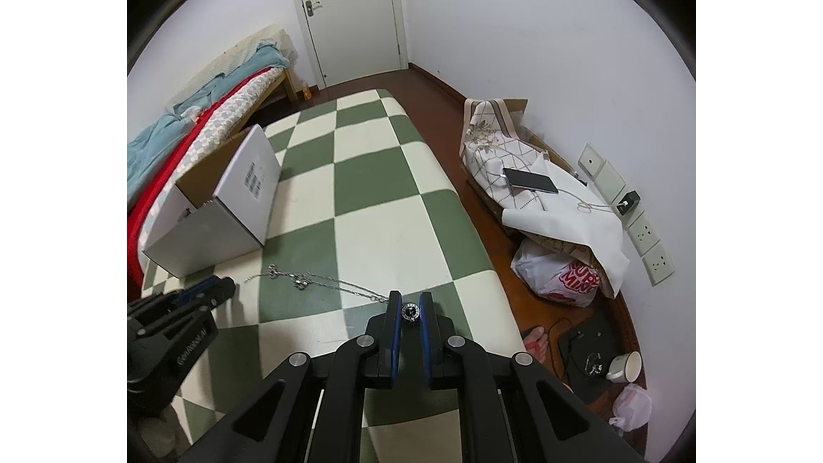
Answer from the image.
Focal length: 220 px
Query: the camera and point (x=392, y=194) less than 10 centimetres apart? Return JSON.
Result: {"result": false}
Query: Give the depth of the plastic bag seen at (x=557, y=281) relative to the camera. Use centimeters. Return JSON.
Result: {"result_cm": 42.6}
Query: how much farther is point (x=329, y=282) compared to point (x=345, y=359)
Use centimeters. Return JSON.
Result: {"result_cm": 8.3}
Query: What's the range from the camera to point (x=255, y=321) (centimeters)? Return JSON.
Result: {"result_cm": 13.0}
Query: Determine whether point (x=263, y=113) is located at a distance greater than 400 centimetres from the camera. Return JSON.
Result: {"result": false}
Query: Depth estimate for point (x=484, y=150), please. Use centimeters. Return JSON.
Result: {"result_cm": 55.2}
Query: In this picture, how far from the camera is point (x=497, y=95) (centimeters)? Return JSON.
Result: {"result_cm": 76.7}
